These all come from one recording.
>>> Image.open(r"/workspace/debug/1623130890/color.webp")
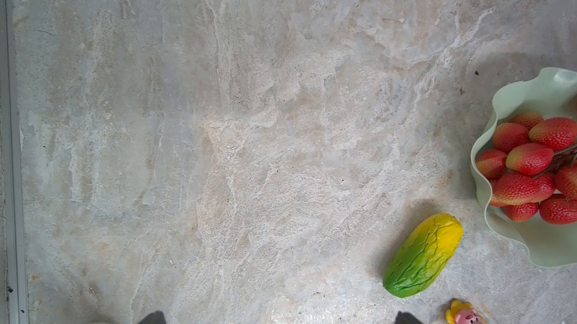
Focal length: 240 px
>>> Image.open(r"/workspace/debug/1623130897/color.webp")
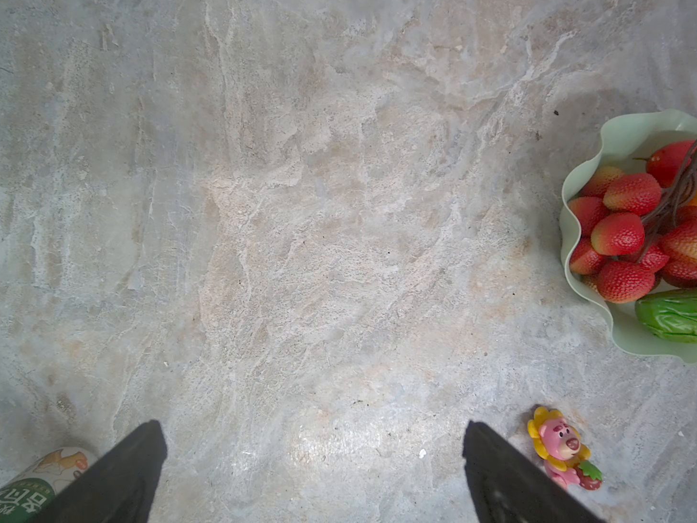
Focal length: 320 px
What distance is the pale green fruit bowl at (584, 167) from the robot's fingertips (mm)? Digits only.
360
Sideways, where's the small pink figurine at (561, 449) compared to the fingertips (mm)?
right by 249
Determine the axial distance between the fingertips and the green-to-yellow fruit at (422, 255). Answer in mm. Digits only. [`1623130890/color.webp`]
169
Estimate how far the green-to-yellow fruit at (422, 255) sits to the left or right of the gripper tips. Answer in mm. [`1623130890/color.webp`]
right by 178
